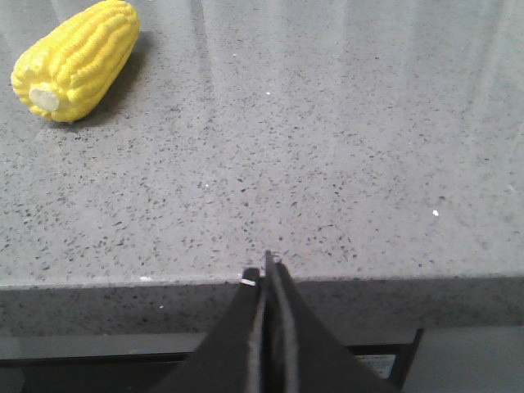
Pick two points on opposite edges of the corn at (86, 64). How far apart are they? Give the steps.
True size ~ 5.4 cm
Edge pixels: (55, 28), (108, 89)
Apparent size = sqrt((108 - 55)**2 + (89 - 28)**2) = 81 px
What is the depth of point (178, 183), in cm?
21.4
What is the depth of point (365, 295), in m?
0.166
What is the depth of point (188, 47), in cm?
36.8
